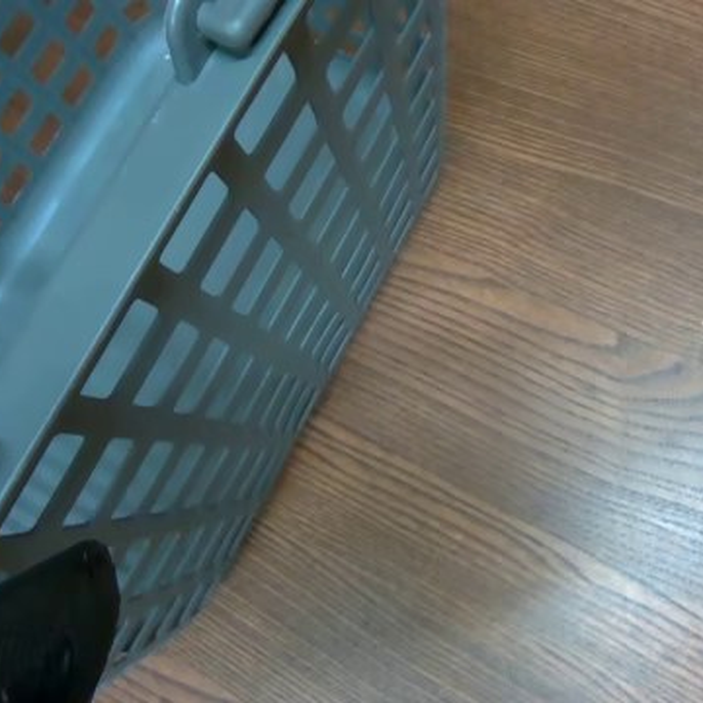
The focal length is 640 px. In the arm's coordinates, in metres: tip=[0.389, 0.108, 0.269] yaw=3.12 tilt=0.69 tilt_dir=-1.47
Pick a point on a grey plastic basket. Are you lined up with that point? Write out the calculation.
Grey plastic basket: pixel (120, 198)
Spot straight below the gripper: (485, 523)
Gap right in the picture ≈ -0.069 m
Gap up in the picture ≈ 0.072 m
Picture right, in the arm's axes = (cos(yaw), sin(yaw)) = (cos(3.12), sin(3.12)) = (-1.000, 0.022)
Picture up, in the arm's axes = (-sin(yaw), cos(yaw)) = (-0.022, -1.000)
Move = gap right × picture right + gap up × picture up = -0.069 × (-1.000, 0.022) + 0.072 × (-0.022, -1.000) = (0.067, -0.074) m
New position = tip + move = (0.389, 0.108) + (0.067, -0.074) = (0.456, 0.034) m
Length of the move = √(0.067² + (-0.074)²) = 0.100 m
Lined up (within 0.02 m)? 0.100 ≥ 0.02, so no
